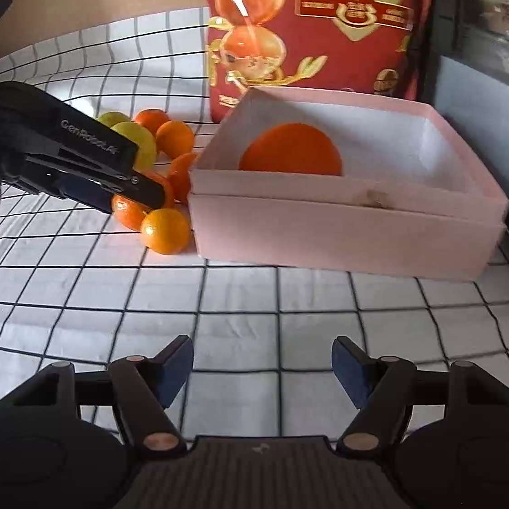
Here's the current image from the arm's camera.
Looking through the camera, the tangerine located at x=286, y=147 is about 22 cm away.
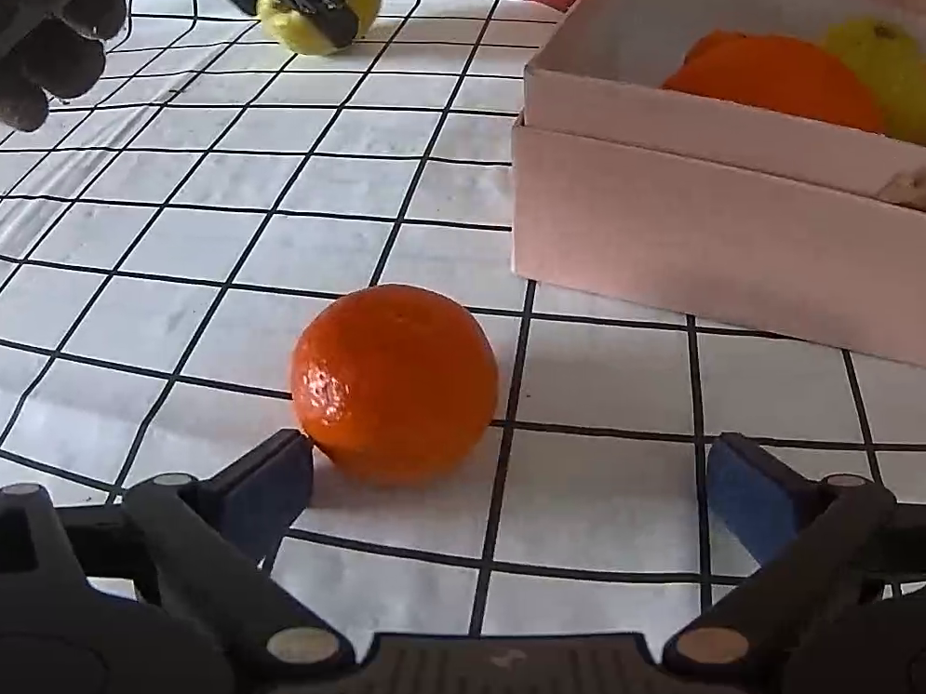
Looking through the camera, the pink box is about 17 cm away.
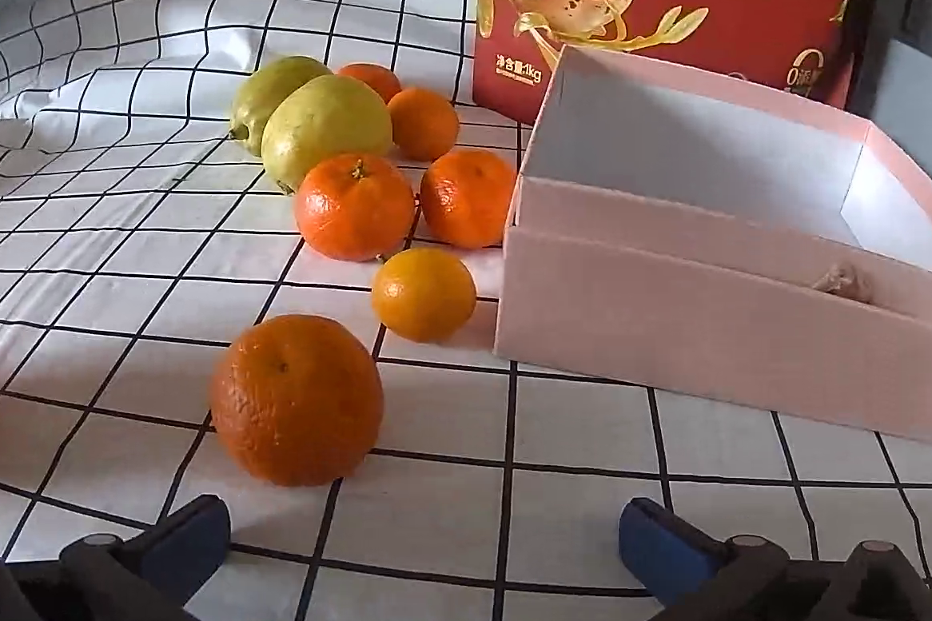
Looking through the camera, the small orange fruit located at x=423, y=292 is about 19 cm away.
